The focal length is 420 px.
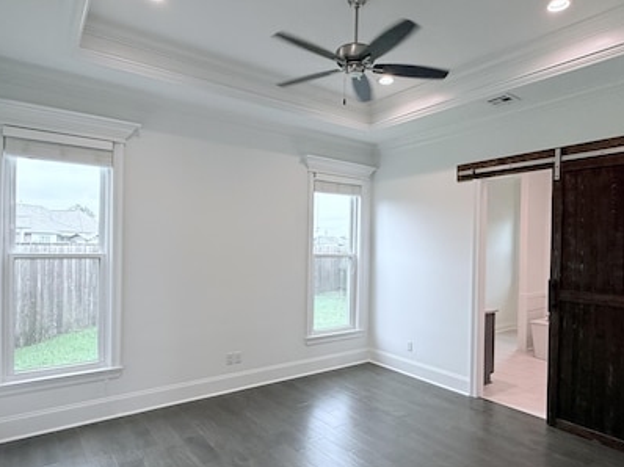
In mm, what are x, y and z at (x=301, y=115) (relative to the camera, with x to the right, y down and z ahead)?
(-90, -1184, 4255)

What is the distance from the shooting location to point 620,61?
2.85 meters

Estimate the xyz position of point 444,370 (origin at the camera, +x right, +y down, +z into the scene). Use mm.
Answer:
(1458, 1505, 4438)

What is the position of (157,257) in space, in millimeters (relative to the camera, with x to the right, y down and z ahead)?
(-1401, 229, 3888)

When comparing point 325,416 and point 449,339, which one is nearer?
point 325,416

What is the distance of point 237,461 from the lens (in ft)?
9.46

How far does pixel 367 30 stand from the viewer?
306 centimetres

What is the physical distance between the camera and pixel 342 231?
5.35 m

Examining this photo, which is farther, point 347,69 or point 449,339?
point 449,339

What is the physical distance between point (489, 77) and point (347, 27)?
135 cm

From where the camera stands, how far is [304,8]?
2831 mm

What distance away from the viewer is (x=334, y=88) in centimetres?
422

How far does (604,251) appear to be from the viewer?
321cm

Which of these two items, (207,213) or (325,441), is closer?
(325,441)

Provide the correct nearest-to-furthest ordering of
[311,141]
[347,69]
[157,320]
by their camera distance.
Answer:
[347,69] < [157,320] < [311,141]

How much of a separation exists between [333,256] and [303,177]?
1059 mm

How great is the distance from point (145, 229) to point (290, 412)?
82.8 inches

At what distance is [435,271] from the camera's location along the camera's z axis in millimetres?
4631

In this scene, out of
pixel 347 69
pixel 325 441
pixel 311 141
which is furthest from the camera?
pixel 311 141

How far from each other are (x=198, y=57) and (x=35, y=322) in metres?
2.50

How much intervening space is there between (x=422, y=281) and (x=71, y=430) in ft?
12.0

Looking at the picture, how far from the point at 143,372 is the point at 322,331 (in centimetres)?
206

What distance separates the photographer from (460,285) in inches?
171
